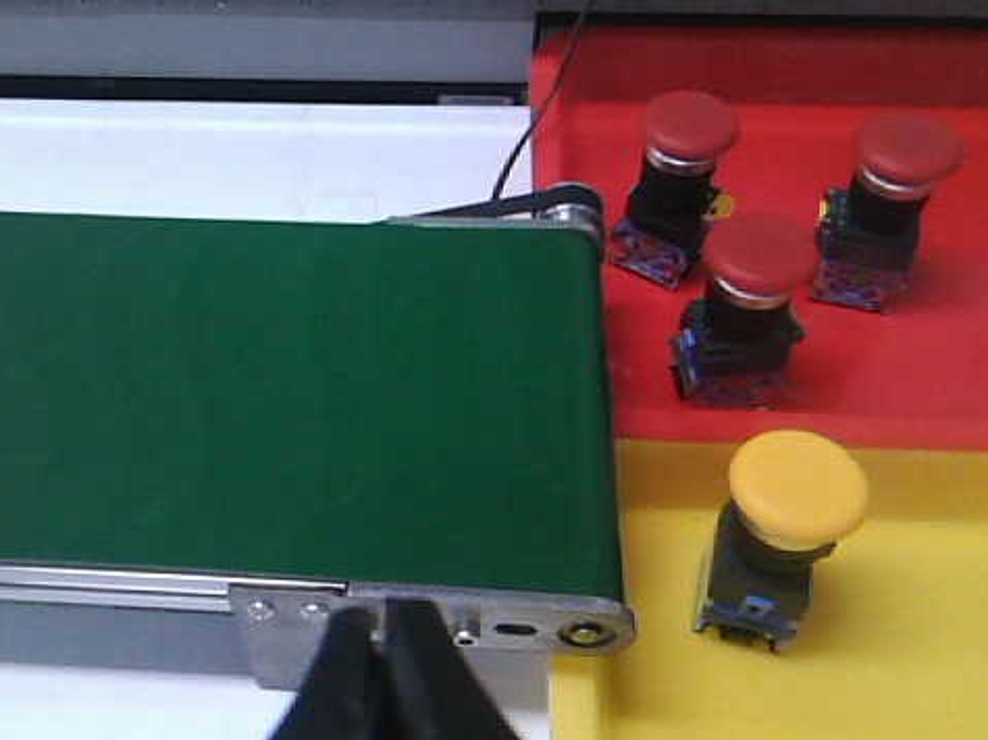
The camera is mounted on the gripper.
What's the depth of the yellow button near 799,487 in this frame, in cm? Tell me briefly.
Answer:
About 29.1 cm from the camera.
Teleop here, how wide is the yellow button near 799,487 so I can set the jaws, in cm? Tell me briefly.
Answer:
Around 3.7 cm across.
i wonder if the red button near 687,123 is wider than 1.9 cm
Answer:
Yes.
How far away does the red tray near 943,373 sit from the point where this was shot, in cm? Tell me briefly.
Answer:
Around 40.8 cm.
